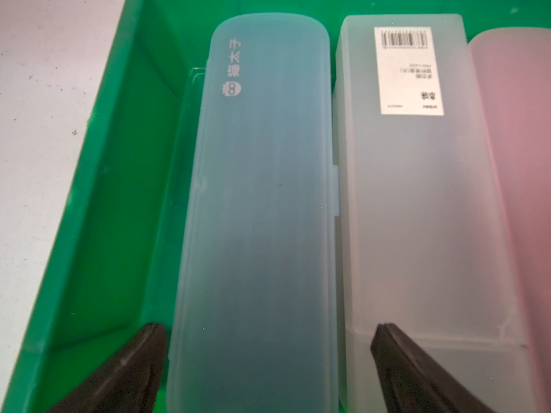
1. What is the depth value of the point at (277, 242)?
110 millimeters
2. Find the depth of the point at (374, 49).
135 millimeters
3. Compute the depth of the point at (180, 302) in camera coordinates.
105 millimeters
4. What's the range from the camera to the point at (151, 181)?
149 millimeters
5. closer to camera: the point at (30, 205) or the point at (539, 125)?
The point at (539, 125)
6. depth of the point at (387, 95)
127 millimeters
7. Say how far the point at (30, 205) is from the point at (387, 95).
248 millimeters
